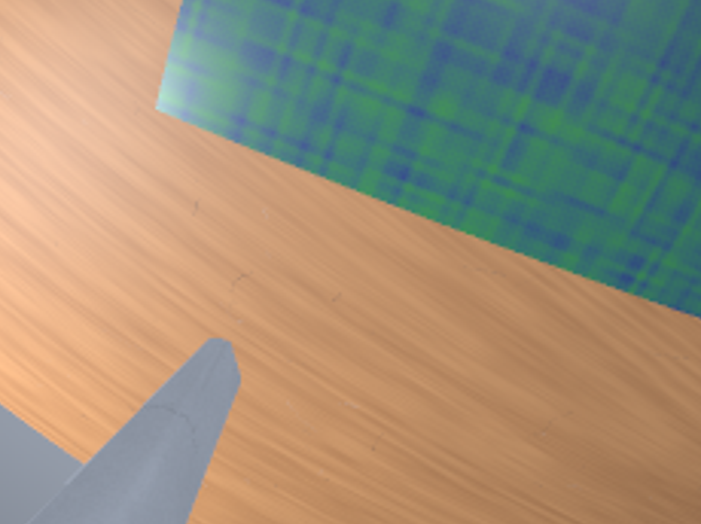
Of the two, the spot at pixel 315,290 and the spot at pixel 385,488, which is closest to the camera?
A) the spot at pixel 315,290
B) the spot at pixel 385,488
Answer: A)
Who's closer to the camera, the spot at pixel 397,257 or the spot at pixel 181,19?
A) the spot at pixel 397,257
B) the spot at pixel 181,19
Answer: B)
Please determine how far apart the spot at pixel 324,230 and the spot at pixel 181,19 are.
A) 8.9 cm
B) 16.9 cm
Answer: A)
